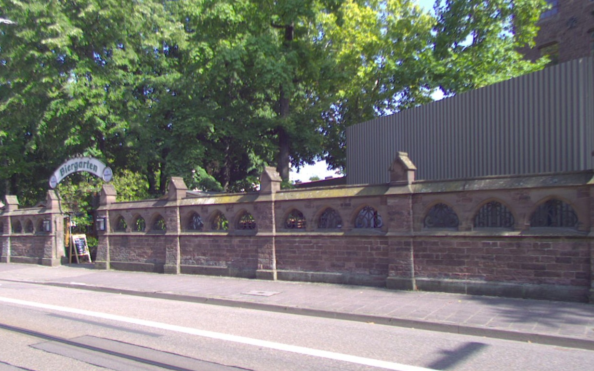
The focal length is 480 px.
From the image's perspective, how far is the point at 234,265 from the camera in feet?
41.7

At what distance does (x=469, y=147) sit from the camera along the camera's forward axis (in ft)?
40.8

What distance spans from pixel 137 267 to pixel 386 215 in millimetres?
7929

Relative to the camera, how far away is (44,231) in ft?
58.7

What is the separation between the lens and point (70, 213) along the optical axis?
18.6 meters

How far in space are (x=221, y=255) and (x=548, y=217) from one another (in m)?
7.74

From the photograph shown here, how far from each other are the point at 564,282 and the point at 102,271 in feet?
41.8

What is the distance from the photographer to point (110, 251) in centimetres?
1568

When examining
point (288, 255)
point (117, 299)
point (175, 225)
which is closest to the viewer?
point (117, 299)

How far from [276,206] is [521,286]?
5.64m

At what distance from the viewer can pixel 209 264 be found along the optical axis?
13223mm

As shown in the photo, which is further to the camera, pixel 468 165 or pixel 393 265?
pixel 468 165

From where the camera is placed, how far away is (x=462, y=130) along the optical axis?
1257cm

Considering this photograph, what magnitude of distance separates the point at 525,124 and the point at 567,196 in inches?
107

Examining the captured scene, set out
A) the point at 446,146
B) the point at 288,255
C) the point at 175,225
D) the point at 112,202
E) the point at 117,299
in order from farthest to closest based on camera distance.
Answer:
the point at 112,202
the point at 175,225
the point at 446,146
the point at 288,255
the point at 117,299

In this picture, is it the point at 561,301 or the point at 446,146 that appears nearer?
the point at 561,301

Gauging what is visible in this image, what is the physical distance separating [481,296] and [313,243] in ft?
12.6

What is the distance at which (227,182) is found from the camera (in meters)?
30.3

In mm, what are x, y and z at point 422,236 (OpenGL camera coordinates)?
(2524, -1036, -10147)

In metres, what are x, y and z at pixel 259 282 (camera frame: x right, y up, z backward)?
(-0.92, -2.32, -11.61)

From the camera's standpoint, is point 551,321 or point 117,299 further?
point 117,299

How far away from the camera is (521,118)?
1130cm

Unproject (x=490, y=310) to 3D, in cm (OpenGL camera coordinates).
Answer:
(309, -197, -802)
